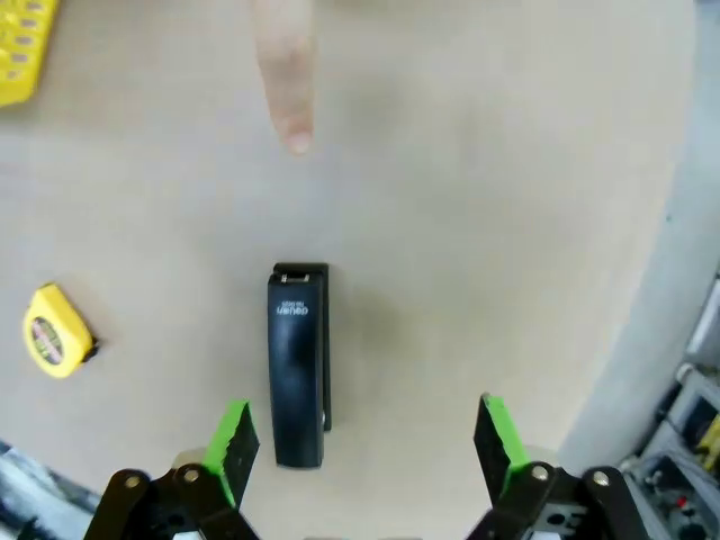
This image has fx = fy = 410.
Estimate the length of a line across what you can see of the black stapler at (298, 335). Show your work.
Physical size ≈ 12.0 cm
Opposite edges: (297, 263), (300, 468)
Apparent size = sqrt((300 - 297)^2 + (468 - 263)^2) = 205 px
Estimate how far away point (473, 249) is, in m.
0.239
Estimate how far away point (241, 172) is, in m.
0.226
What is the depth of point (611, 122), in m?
0.213
